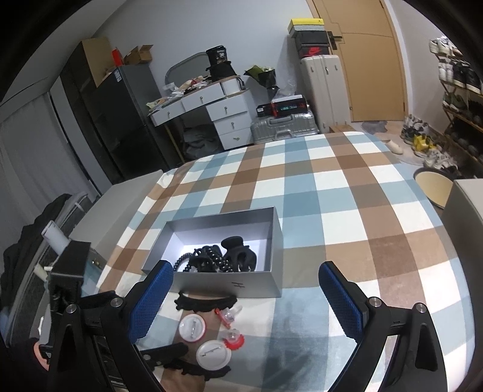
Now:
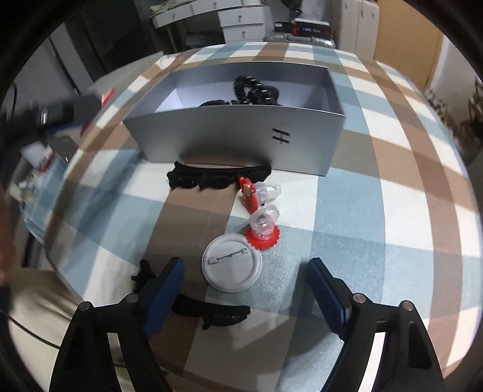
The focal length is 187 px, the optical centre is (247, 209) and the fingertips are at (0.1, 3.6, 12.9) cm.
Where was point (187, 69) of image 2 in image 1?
[179, 220]
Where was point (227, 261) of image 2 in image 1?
[210, 354]
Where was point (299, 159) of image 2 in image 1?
[255, 293]
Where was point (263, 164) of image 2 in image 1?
[231, 296]
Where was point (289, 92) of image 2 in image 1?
[254, 230]
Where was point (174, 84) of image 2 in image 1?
[172, 229]
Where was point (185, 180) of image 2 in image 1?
[184, 307]
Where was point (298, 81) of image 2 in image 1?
[258, 221]
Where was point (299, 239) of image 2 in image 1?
[258, 342]
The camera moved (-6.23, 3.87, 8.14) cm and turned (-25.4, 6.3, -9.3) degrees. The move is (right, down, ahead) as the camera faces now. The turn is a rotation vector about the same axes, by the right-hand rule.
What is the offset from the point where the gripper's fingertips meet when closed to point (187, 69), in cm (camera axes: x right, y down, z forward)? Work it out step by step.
Same point in image 1: (179, 220)
Lens distortion: too large to triangulate
Depth: about 16.2 cm
Right of the camera: about -6.8 cm
Down from the camera: about -16.2 cm
Offset = (right, down, depth) - fingertips = (-6.8, -16.2, 16.2) - (0.1, 3.6, 12.9) = (-6.9, -19.8, 3.3) cm
Would the fingertips close on that exact spot? no
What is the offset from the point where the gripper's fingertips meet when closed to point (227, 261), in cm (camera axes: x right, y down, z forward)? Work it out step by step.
Same point in image 1: (210, 354)
Lens distortion: too large to triangulate
Depth: about 12.5 cm
Right of the camera = (x - centre x) * depth / focal length = (227 - 247) * 12.5 / 187 = -1.3 cm
Down from the camera = (y - centre y) * depth / focal length = (261 - 209) * 12.5 / 187 = 3.5 cm
Offset = (right, down, depth) - fingertips = (-1.3, 3.5, 12.5) - (0.1, 3.6, 12.9) = (-1.4, -0.1, -0.4) cm
Would the fingertips close on that exact spot? yes
